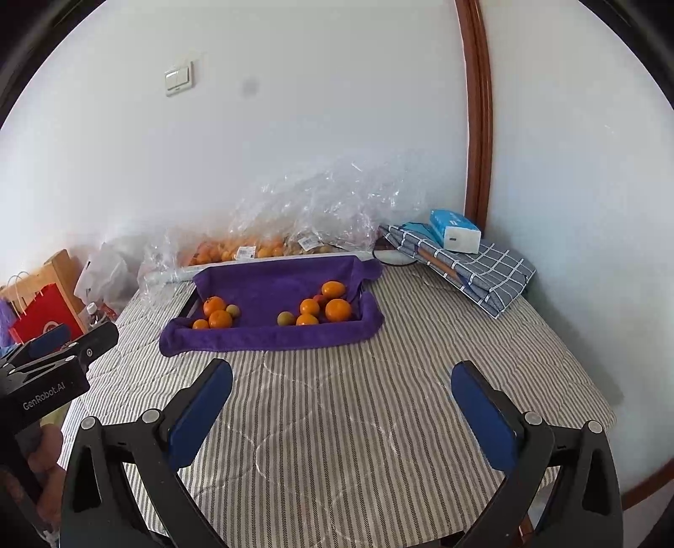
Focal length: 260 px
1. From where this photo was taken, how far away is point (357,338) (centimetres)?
37.1 centimetres.
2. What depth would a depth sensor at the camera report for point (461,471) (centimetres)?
20.3 centimetres.
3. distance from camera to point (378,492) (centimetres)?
19.8 centimetres.
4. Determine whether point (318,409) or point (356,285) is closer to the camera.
Point (318,409).
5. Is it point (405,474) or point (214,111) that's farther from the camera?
Point (214,111).
